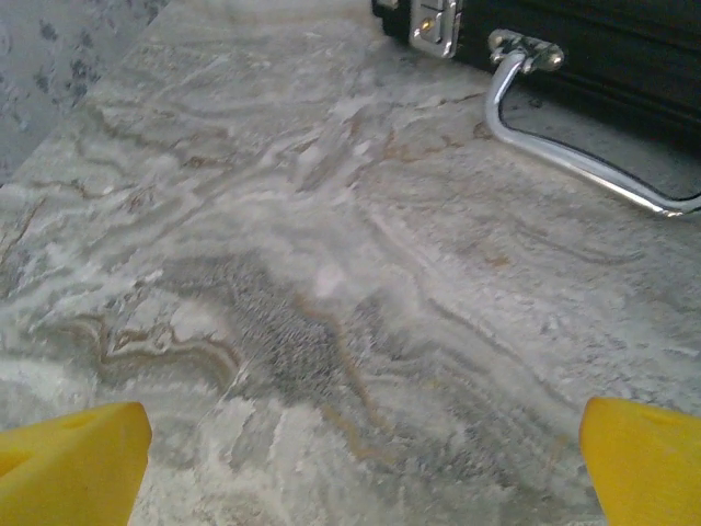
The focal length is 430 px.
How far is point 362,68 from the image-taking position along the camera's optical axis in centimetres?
24.7

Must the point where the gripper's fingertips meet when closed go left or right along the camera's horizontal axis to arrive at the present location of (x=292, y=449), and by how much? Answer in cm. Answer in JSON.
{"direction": "left", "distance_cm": 2.1}

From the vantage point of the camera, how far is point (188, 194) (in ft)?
0.67

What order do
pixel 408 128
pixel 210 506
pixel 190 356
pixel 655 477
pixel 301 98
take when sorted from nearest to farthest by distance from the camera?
pixel 655 477 → pixel 210 506 → pixel 190 356 → pixel 408 128 → pixel 301 98

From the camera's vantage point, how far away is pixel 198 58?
27.0 centimetres

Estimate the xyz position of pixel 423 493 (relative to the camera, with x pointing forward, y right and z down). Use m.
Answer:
(0.125, 0.020, 0.067)

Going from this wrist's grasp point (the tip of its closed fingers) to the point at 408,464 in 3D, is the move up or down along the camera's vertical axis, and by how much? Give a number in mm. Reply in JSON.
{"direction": "down", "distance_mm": 26}

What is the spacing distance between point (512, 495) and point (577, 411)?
0.111ft

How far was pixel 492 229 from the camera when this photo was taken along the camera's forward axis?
176mm

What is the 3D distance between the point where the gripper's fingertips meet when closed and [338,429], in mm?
49

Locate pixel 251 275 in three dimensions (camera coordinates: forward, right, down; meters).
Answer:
(0.174, -0.042, 0.005)

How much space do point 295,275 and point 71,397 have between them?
0.296 feet

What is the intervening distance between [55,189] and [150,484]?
159 mm

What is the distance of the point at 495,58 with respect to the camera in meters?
0.20

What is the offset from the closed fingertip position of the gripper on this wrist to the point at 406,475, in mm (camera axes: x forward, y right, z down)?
(35, 14, 28)

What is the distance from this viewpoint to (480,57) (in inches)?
8.56

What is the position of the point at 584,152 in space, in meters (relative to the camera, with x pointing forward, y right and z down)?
(0.180, 0.096, -0.047)

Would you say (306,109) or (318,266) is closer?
(318,266)

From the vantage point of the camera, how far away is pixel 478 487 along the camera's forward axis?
0.12 m

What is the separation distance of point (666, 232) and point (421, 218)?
3.79 inches

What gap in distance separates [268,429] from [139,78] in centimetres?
23.5

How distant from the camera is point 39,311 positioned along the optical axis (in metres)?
0.17

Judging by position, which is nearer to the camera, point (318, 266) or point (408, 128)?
point (318, 266)

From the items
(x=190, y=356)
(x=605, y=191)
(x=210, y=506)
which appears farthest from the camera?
(x=605, y=191)

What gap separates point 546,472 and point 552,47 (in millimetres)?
170

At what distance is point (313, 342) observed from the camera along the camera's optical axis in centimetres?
15.5
